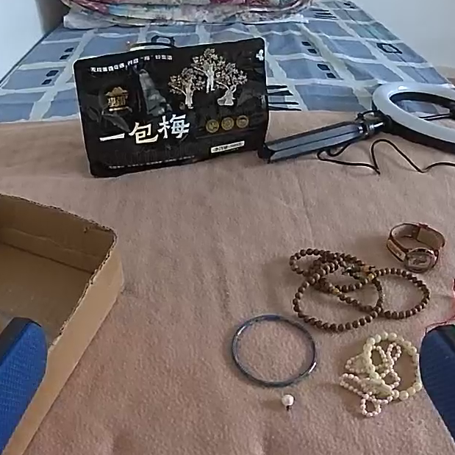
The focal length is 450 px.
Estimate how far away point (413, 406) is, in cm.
30.5
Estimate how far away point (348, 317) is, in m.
0.38
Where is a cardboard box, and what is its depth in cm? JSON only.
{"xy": [4, 258], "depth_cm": 41.3}
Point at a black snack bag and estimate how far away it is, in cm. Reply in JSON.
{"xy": [154, 105], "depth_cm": 53.2}
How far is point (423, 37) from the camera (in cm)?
171.5
